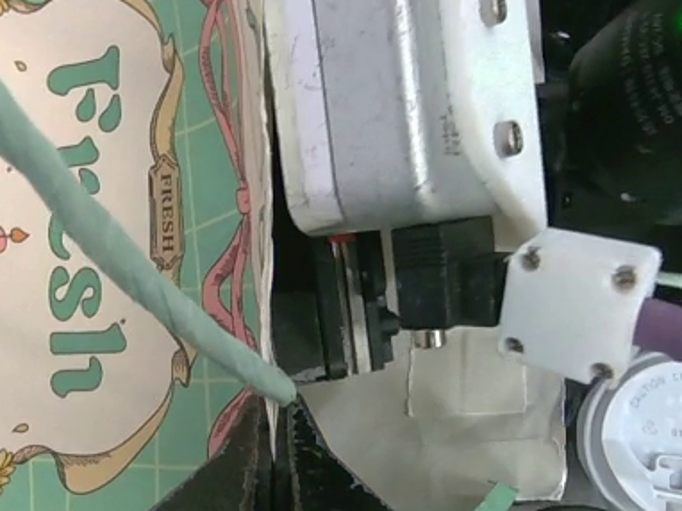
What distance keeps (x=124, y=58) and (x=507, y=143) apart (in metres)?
0.114

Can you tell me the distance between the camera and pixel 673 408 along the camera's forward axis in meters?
0.342

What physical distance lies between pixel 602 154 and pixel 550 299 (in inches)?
3.38

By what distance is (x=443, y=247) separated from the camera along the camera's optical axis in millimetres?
104

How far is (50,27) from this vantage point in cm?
18.7

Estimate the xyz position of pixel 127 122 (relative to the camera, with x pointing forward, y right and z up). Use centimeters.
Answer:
(17.7, -5.4, 3.4)

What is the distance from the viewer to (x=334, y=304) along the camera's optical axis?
6.13 inches

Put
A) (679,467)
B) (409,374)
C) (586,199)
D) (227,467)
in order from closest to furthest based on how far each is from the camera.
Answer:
1. (227,467)
2. (586,199)
3. (409,374)
4. (679,467)

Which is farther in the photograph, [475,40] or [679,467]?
[679,467]

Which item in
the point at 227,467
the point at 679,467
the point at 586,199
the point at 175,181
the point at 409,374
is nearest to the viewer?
the point at 227,467

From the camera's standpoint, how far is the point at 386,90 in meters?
0.100

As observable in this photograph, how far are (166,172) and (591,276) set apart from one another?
0.350ft

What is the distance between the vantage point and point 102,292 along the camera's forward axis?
0.583 ft

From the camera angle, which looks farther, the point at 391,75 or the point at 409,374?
the point at 409,374

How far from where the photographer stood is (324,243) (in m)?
0.154

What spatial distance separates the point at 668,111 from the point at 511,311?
7.6 cm

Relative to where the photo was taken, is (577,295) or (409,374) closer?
(577,295)

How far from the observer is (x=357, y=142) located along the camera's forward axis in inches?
4.04

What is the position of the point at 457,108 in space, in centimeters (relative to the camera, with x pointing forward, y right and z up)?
(10.0, 1.6, 2.0)

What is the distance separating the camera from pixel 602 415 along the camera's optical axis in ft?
1.117

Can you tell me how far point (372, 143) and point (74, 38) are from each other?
11.9 centimetres

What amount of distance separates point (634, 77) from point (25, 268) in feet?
0.510

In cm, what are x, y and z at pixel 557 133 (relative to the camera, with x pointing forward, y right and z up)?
(18.6, 5.5, 3.1)
